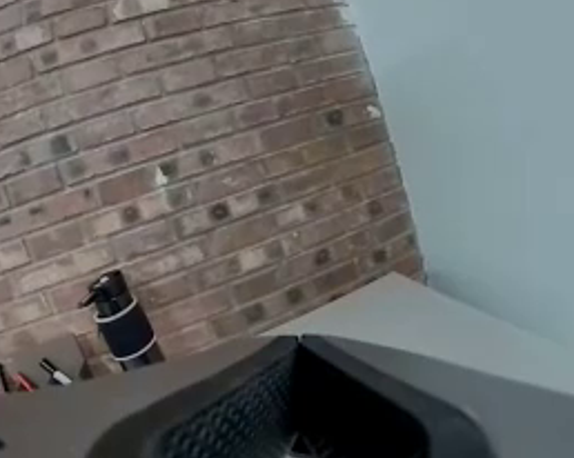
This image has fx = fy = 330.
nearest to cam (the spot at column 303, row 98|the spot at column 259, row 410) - The spot at column 259, row 410.
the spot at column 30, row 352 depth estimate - 24.5 inches.
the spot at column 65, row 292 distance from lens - 25.0 inches.
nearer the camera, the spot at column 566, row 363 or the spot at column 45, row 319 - The spot at column 566, row 363.
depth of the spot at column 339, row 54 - 27.8 inches.
